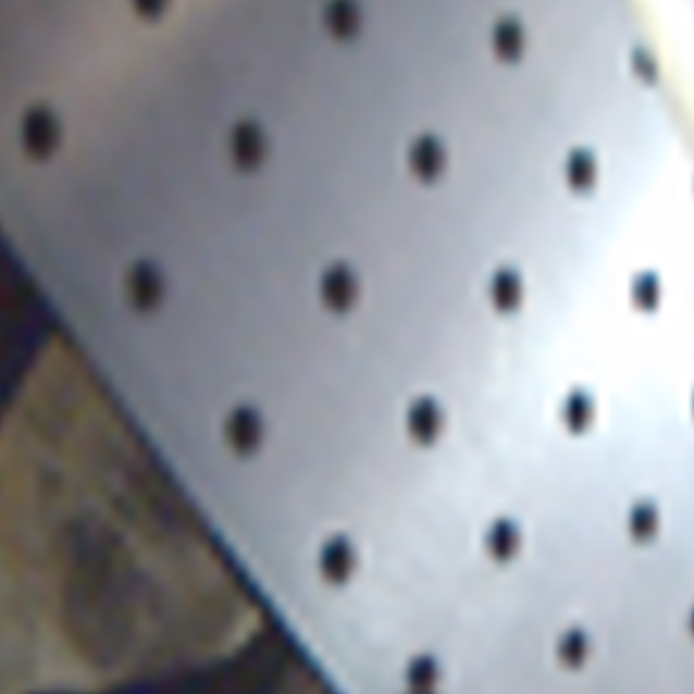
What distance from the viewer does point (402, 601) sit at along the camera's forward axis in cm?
22.7

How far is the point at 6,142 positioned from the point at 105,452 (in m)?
0.507

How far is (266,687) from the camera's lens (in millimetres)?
274

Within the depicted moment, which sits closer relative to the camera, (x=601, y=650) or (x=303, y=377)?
(x=303, y=377)

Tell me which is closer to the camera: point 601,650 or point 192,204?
point 192,204

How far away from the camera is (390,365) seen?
225 millimetres

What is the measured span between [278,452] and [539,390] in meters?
0.054

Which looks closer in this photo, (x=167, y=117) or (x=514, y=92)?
(x=167, y=117)

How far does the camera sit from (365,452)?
0.223 meters

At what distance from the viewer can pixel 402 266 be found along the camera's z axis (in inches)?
8.88

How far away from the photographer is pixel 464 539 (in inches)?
9.19

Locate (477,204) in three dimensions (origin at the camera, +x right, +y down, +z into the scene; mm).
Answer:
(23, -19, 233)

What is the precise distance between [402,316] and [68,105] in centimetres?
6.5

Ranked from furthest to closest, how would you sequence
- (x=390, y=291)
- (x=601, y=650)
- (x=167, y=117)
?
(x=601, y=650), (x=390, y=291), (x=167, y=117)

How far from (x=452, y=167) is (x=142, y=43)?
0.060 m

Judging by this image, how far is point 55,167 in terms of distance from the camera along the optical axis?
19.5cm

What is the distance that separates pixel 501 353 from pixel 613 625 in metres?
0.050

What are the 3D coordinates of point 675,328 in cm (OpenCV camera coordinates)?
(6.6, -0.3, 25.8)

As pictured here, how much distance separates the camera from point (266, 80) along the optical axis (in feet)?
0.695

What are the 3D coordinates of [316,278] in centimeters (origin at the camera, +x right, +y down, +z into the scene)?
(-0.5, -0.9, 21.8)

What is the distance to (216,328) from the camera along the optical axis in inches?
8.22

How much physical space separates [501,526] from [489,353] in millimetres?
26

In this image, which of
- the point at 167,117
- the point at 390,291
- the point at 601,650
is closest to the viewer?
the point at 167,117
